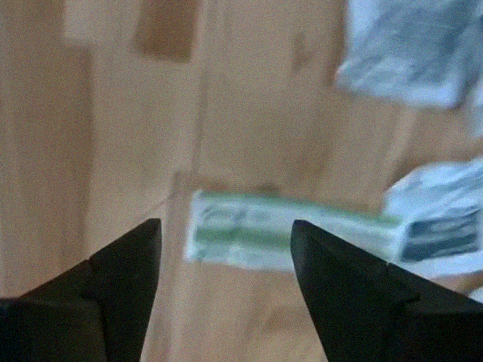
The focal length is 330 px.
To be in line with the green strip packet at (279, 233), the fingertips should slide 23mm right.
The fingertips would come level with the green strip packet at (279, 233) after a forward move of 23mm.
